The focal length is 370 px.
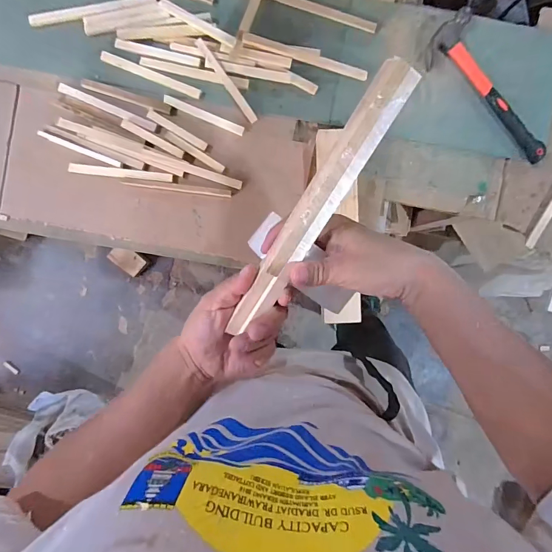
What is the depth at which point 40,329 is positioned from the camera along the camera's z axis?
1.473m

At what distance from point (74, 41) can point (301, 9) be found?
36.7 cm

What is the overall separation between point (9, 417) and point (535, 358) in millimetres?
1703

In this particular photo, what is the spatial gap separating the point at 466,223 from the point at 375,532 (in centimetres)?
102.6

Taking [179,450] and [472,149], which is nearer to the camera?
[179,450]

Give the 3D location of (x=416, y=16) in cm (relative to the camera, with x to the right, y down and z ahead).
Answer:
(23.4, -43.3, 60.2)

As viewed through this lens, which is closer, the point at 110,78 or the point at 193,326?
the point at 193,326

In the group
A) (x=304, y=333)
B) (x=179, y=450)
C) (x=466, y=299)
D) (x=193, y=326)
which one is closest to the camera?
(x=179, y=450)

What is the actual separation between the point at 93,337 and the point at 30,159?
1.003 meters

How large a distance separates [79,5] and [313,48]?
386 mm

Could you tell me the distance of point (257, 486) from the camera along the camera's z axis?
25.3 centimetres

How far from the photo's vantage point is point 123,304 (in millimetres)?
1409

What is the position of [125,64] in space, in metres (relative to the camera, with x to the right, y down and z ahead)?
(-0.241, -0.339, 0.590)

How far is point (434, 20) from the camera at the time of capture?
600 millimetres

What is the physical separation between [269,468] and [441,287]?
211mm

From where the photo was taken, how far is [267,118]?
608 millimetres

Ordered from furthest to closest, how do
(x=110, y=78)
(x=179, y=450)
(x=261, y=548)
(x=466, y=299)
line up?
1. (x=110, y=78)
2. (x=466, y=299)
3. (x=179, y=450)
4. (x=261, y=548)

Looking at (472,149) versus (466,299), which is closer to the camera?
(466,299)

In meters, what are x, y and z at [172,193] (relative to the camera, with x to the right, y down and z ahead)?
(-0.171, -0.138, 0.613)

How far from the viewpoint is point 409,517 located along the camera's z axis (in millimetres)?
224

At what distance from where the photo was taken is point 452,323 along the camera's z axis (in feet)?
1.099

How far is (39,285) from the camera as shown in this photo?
4.788ft

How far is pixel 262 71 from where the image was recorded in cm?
59.2
